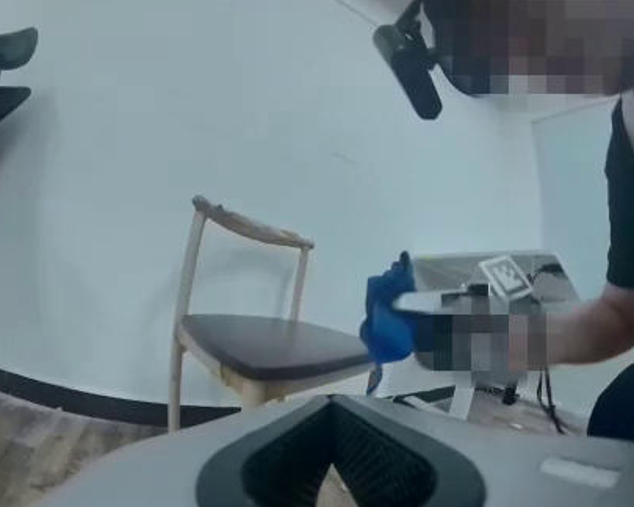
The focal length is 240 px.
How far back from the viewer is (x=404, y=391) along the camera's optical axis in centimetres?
102.3

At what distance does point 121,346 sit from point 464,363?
0.843 metres

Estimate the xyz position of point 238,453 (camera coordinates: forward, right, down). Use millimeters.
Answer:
(56, -25, 61)

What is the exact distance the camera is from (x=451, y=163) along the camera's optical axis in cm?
128.4

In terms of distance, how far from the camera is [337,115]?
0.956 meters

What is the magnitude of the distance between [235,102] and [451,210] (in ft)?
3.892

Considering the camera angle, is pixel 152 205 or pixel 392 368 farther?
pixel 392 368

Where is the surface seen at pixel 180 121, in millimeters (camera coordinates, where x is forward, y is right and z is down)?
(687, -447, -447)

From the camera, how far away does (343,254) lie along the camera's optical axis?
0.912 metres

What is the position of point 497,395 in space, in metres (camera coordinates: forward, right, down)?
(1.321, 1.380, 1.044)

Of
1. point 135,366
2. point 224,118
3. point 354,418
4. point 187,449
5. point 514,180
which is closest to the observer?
point 187,449

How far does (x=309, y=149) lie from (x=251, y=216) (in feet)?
1.157

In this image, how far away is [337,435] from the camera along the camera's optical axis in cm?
8.7

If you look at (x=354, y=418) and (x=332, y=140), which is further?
(x=332, y=140)

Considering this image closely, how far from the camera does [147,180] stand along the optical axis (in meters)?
0.635

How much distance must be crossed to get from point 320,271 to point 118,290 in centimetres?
66.3

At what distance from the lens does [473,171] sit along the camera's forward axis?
4.559 feet

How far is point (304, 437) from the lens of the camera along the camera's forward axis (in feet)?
0.249

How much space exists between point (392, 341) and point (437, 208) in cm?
113.4

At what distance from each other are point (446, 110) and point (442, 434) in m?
1.823

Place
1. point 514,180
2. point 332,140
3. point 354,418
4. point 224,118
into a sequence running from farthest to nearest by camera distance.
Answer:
point 514,180 → point 332,140 → point 224,118 → point 354,418

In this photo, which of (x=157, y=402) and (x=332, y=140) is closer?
(x=157, y=402)

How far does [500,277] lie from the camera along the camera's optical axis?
0.259m
